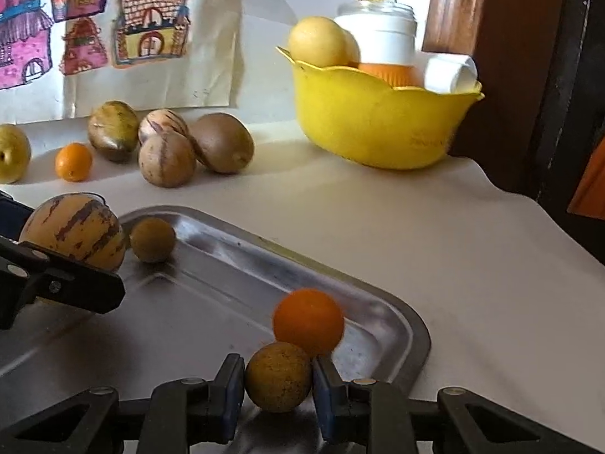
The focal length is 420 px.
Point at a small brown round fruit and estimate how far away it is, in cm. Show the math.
Position in the image: (277, 377)
Edges: (278, 341), (278, 413)
Apparent size = 413 - 341 = 72 px
True size ≈ 2.4 cm
Distance = focal length · true size / apparent size = 420 · 2.4 / 72 = 14.0 cm
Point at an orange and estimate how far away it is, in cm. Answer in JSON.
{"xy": [308, 317], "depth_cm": 17.8}
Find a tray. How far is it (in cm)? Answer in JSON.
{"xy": [394, 320], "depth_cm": 20.2}
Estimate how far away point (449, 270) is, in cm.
26.7
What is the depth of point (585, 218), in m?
0.627
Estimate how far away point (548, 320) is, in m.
0.232
